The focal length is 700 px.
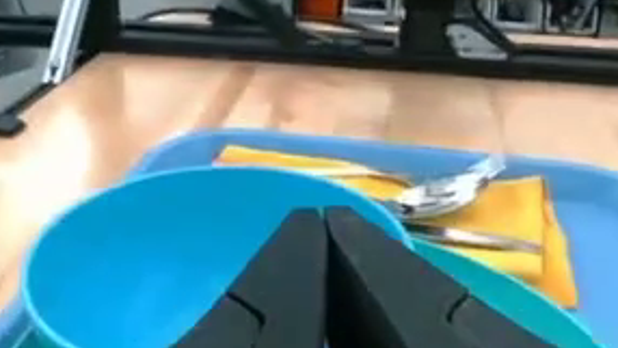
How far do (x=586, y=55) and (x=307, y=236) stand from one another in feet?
2.465

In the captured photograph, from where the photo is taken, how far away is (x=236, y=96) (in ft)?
2.191

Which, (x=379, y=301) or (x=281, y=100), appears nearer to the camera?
(x=379, y=301)

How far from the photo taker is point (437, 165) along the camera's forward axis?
515 mm

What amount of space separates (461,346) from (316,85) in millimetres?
643

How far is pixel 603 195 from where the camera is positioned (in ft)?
1.619

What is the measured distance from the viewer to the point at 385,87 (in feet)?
2.299

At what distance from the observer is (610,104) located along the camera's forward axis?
67.9 centimetres

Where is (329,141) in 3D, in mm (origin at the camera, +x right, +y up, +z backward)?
(14, 25, -527)

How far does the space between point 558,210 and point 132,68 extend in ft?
1.481

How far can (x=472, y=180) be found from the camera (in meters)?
0.473

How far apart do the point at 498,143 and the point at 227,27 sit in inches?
14.25

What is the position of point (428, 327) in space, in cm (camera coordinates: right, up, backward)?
(1.1, -1.5, -7.0)

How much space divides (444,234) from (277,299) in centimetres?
36.6

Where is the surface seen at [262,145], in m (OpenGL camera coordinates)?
(-0.037, 0.022, -0.531)

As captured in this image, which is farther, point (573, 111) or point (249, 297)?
point (573, 111)

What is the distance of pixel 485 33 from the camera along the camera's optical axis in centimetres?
74.4

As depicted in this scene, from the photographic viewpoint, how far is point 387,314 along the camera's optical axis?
0.238 ft

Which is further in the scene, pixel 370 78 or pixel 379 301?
pixel 370 78

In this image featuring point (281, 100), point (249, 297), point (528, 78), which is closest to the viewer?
point (249, 297)

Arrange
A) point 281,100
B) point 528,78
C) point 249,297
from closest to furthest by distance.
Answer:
point 249,297, point 281,100, point 528,78

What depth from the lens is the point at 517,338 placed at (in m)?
0.068

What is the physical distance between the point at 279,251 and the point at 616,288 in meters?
0.375
